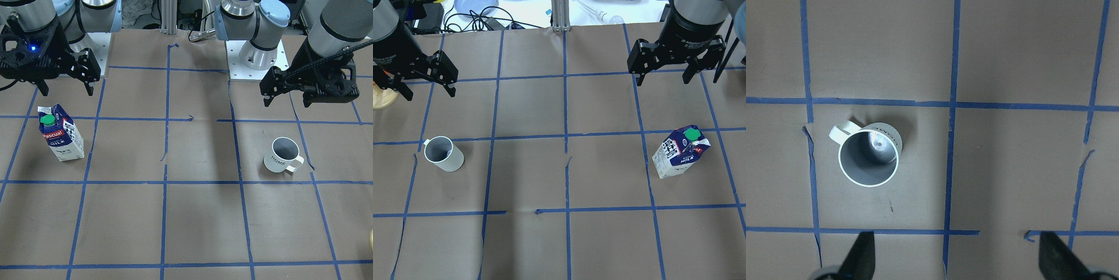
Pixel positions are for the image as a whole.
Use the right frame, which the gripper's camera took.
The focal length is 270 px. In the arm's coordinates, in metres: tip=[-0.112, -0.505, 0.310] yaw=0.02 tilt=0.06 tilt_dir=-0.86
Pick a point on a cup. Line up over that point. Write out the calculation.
Cup: pixel (870, 156)
Where the gripper would land: (936, 146)
Gap right in the picture ~ -0.114 m
Gap up in the picture ~ -0.016 m
Picture right, in the arm's axes = (cos(yaw), sin(yaw)) = (cos(0.02), sin(0.02)) = (1.000, 0.020)
Picture up, in the arm's axes = (-sin(yaw), cos(yaw)) = (-0.020, 1.000)
Move = gap right * picture right + gap up * picture up = -0.114 * (1.000, 0.020) + (-0.016) * (-0.020, 1.000) = (-0.114, -0.018) m
Goal = tip + move = (-0.112, -0.505) + (-0.114, -0.018) = (-0.226, -0.523) m
Length of the move = sqrt((-0.114)**2 + (-0.018)**2) = 0.115 m
Lined up before moving (within 0.02 m)? 0.115 >= 0.02, so no
